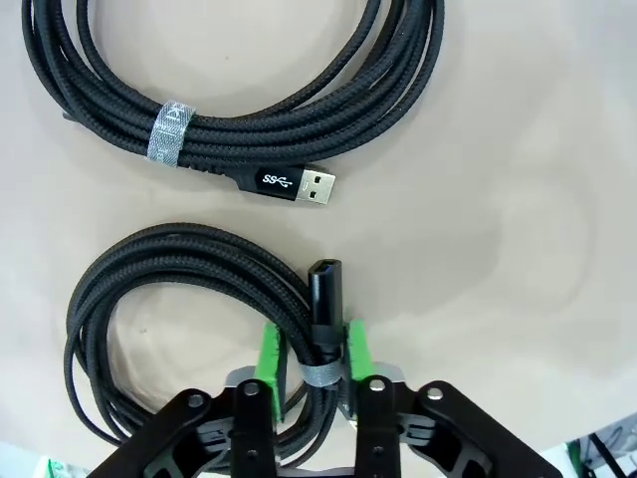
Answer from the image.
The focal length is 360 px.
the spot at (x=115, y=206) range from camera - 12.9cm
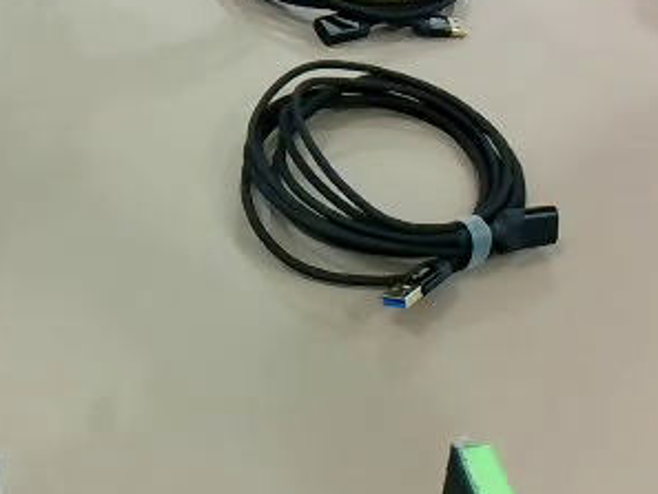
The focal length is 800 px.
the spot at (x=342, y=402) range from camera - 30.2cm
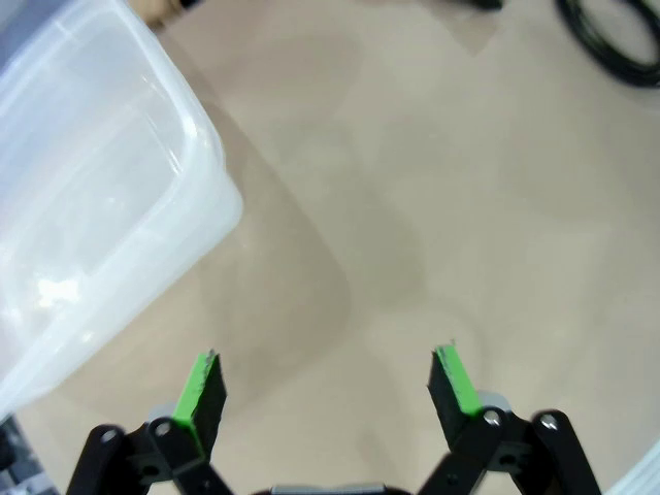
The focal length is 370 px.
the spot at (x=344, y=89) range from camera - 27.3cm
